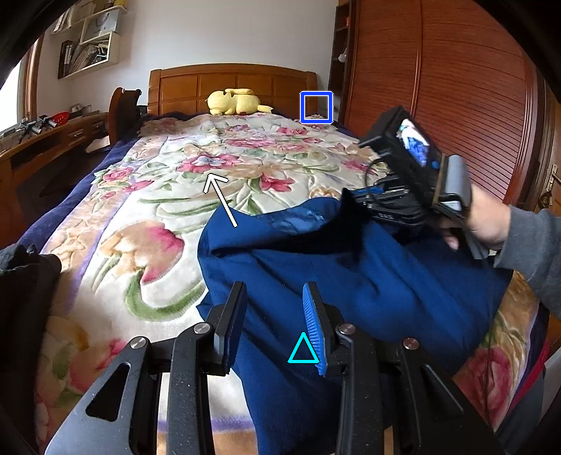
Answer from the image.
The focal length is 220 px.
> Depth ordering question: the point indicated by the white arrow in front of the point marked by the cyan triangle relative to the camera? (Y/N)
N
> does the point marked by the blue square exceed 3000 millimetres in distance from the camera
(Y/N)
N
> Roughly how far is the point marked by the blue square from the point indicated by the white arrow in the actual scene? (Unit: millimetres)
1540 millimetres
